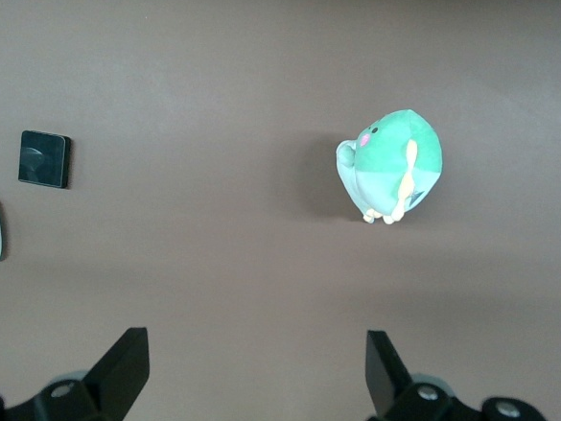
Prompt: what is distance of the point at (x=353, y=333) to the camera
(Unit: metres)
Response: Looks like 0.634 m.

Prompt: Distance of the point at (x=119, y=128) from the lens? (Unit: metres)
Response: 0.601 m or so.

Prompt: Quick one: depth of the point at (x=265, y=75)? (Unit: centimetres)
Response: Approximately 58.1 cm.

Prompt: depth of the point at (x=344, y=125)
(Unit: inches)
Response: Depth: 23.1 in.

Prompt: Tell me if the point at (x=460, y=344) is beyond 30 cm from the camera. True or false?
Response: true

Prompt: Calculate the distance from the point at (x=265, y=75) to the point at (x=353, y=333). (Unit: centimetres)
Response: They're about 45.1 cm apart.

